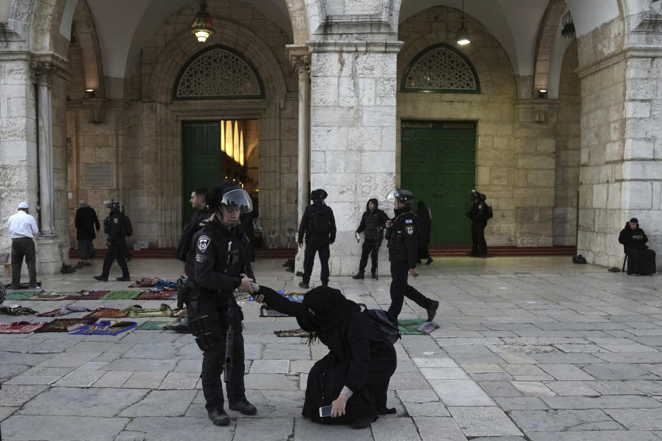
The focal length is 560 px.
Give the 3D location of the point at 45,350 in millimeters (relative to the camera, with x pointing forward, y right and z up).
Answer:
(5715, -2900, -1322)

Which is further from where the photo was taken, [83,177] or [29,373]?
[83,177]

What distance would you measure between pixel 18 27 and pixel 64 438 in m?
9.54

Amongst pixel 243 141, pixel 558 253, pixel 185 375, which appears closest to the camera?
pixel 185 375

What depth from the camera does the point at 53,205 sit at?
11.2 m

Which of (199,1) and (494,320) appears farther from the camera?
(199,1)

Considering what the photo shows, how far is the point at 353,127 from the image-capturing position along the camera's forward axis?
10289 mm

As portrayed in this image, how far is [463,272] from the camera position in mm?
11367

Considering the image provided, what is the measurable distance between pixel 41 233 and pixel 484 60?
12.0m

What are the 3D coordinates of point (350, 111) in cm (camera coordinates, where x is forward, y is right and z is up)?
(1027, 36, 200)

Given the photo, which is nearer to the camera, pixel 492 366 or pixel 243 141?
pixel 492 366

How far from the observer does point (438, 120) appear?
621 inches

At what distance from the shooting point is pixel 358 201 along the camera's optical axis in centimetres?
1037

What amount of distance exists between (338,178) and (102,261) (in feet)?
21.6

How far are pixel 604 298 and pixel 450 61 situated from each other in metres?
9.21

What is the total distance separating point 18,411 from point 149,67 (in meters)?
13.1

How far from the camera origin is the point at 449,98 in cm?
1568

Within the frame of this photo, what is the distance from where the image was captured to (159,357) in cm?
546

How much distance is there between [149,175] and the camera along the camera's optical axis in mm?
15633

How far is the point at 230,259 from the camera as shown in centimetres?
389

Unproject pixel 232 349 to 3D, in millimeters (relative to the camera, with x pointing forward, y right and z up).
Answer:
(3879, -683, -893)

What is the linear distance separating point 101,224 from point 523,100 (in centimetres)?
1214

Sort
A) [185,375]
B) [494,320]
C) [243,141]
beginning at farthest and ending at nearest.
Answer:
[243,141], [494,320], [185,375]
